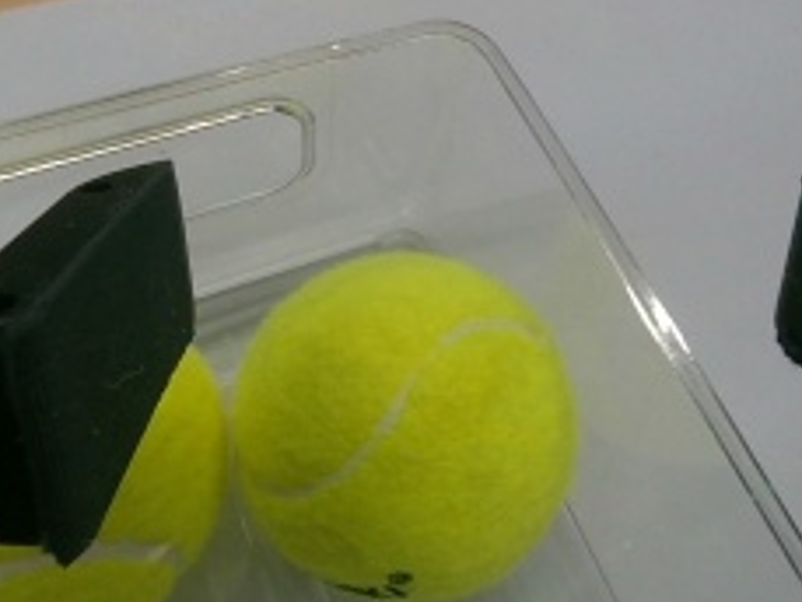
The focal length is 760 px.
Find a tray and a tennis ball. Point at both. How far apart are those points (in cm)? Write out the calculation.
Tray: pixel (358, 145), depth ~ 17.4 cm
Tennis ball: pixel (404, 411), depth ~ 12.0 cm
Gap across the image ~ 5.3 cm
Depth gap = 17.4 - 12.0 = 5.4 cm
Straight-line distance = sqrt(gap across the image**2 + depth gap**2) = sqrt(5.3**2 + 5.4**2) = 7.6 cm
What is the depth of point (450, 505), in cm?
12.1
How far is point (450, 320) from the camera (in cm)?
12.7
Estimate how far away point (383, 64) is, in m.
0.154
